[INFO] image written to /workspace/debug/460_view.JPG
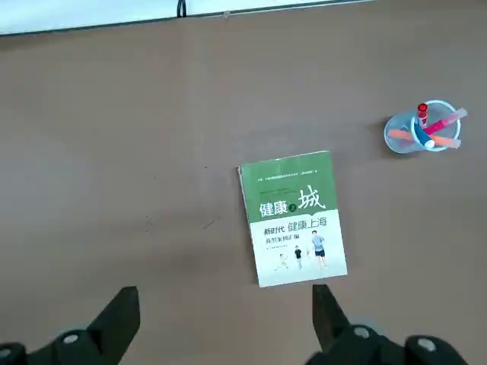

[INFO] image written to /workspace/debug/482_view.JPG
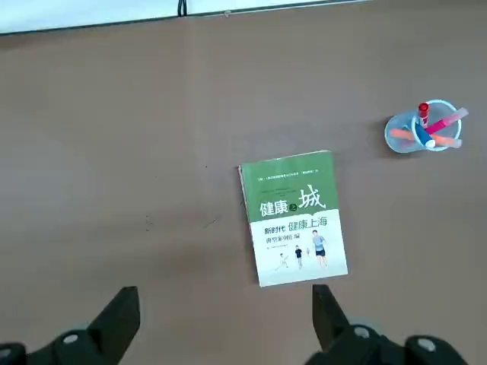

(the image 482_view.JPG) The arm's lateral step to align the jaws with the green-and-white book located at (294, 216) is 0.103 m to the right.
